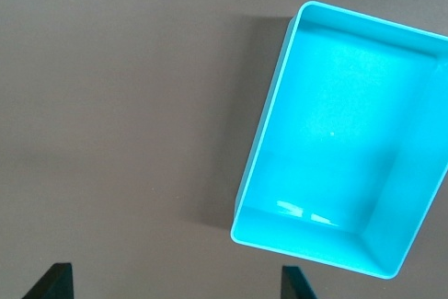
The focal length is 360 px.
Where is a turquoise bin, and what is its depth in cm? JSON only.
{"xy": [373, 98], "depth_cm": 51.9}
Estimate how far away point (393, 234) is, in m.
0.490
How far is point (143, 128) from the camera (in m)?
0.549
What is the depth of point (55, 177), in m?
0.580
